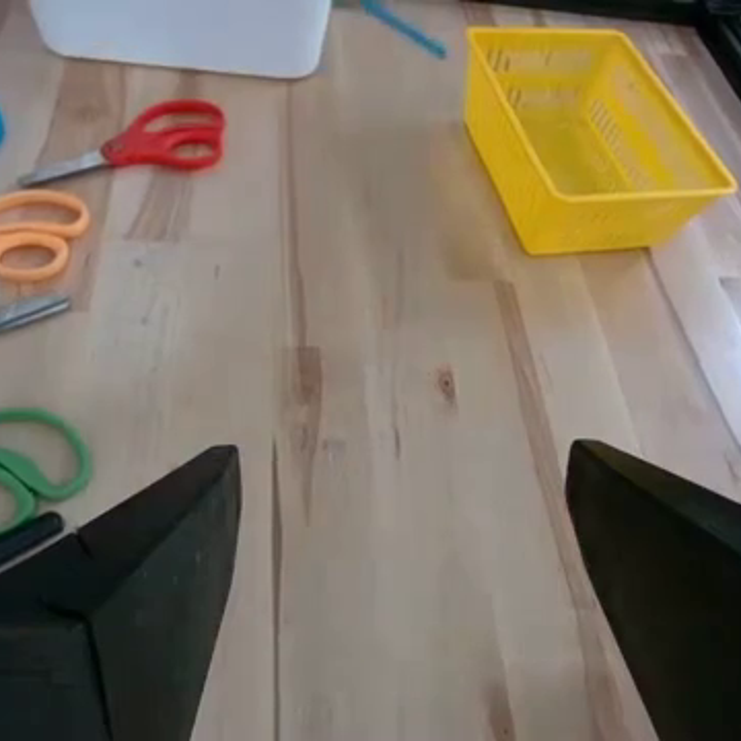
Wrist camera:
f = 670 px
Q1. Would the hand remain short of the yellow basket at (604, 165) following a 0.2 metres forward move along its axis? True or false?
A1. true

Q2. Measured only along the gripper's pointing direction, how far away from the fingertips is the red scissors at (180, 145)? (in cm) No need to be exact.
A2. roughly 32 centimetres

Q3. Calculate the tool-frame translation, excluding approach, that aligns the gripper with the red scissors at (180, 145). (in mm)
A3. left: 115 millimetres, up: 38 millimetres

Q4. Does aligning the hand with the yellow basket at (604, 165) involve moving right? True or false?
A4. true

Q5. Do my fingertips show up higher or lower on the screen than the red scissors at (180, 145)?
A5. lower

